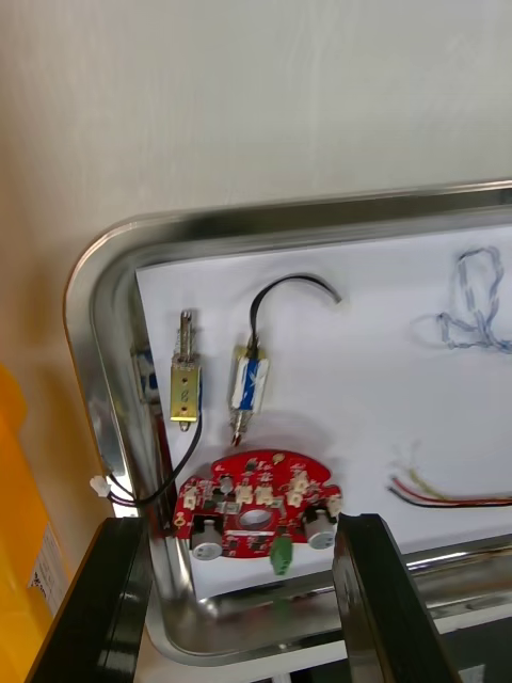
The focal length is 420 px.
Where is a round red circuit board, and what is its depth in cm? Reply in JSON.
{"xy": [274, 494], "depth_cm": 21.8}
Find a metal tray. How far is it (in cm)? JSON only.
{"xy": [104, 318], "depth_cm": 17.7}
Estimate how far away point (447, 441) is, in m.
0.241
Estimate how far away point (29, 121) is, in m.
0.157
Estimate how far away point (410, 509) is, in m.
0.256
